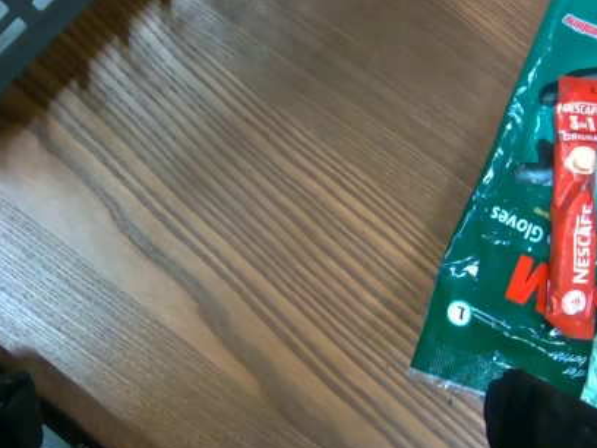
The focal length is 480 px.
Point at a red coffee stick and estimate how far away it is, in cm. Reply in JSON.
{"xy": [580, 110], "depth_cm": 28.1}
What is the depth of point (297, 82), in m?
0.303
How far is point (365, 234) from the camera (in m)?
0.299
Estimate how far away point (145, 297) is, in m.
0.297
